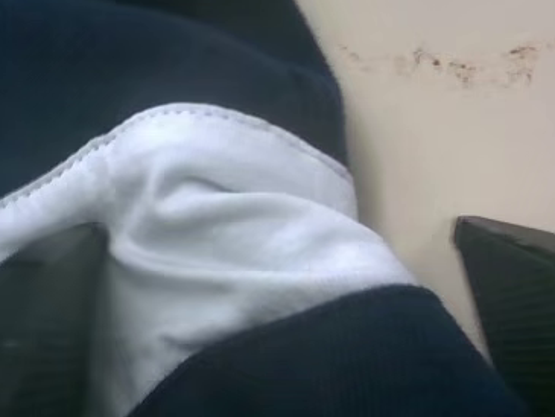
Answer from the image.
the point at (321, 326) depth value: 82mm.
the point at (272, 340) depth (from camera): 83mm.
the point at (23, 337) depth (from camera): 67mm.
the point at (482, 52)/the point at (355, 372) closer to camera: The point at (355, 372).
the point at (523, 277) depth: 86mm.
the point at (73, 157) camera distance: 96mm.
